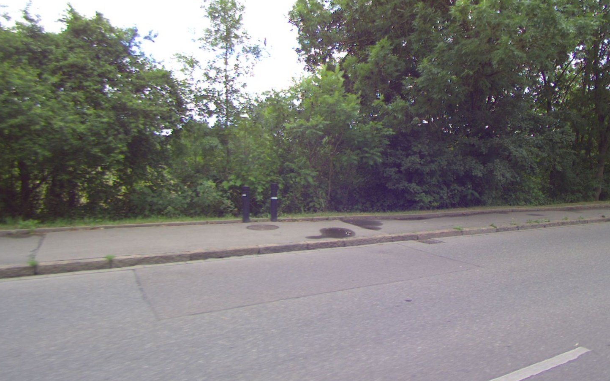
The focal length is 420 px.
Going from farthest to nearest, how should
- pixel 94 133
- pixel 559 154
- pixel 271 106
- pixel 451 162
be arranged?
pixel 559 154 → pixel 451 162 → pixel 271 106 → pixel 94 133

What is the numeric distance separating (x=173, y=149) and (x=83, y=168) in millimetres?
2063

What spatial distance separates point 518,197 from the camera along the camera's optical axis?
17715 mm

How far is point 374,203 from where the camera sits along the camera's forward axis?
1385 centimetres

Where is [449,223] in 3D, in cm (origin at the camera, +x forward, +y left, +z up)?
(990, -351, -77)

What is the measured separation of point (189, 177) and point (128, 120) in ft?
10.6

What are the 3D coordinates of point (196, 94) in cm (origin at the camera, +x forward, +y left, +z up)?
(1104, 285, 244)

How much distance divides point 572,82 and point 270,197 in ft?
90.9

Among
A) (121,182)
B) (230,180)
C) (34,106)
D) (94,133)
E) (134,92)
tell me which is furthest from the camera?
(230,180)

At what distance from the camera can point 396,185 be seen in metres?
13.3

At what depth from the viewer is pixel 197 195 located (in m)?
10.4

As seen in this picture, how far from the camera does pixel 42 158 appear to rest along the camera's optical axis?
28.2ft

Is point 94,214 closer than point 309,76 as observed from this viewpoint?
Yes

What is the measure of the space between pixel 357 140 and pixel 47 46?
319 inches

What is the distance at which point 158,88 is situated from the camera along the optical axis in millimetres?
9935

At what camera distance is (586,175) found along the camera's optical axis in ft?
69.0

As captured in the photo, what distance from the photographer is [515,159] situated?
53.1 ft

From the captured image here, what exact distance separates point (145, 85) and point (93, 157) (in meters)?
2.07

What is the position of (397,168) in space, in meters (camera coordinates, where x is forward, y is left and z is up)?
(13.76, -3.13, 0.70)

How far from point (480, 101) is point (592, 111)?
30.0 ft

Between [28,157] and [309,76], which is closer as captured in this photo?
[28,157]

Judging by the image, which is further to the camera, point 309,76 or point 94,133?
point 309,76

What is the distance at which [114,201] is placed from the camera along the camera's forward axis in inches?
419
